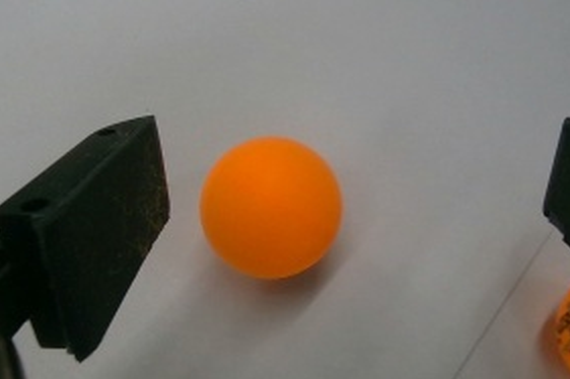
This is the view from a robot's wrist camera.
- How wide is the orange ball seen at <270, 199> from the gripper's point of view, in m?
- 0.037 meters, roughly.
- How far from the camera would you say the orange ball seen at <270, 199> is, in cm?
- Its depth is about 10.8 centimeters.
